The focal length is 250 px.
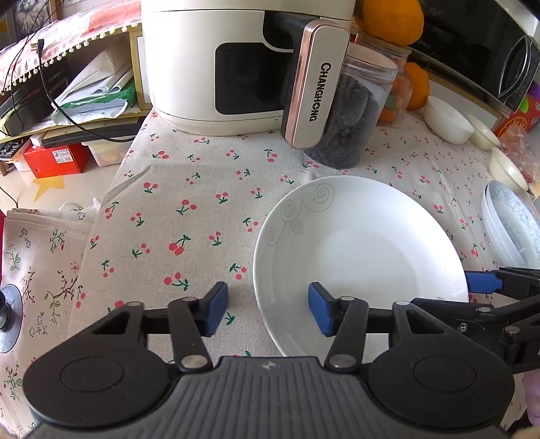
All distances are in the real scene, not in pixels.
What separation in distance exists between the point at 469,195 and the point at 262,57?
0.33 m

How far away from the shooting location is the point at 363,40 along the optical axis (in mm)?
248

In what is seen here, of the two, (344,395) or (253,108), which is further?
(253,108)

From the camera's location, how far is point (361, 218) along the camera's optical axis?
0.668 ft

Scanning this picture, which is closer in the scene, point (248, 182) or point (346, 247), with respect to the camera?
point (346, 247)

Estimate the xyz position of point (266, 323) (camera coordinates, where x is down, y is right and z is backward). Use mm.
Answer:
(49, -1, -125)

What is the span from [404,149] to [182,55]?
0.29m

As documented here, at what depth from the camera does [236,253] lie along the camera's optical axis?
181 mm

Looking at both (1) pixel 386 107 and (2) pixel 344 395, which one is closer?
(2) pixel 344 395

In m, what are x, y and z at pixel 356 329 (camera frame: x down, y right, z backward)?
(0.033, 0.030, -0.076)

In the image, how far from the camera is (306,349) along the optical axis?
5.21 inches

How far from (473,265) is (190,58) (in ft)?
1.14

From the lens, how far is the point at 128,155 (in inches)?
8.87

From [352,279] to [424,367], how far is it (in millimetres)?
130

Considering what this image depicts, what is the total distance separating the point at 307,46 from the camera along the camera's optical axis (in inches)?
5.37

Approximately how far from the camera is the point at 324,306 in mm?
109

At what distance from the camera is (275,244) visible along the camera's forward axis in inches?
6.56
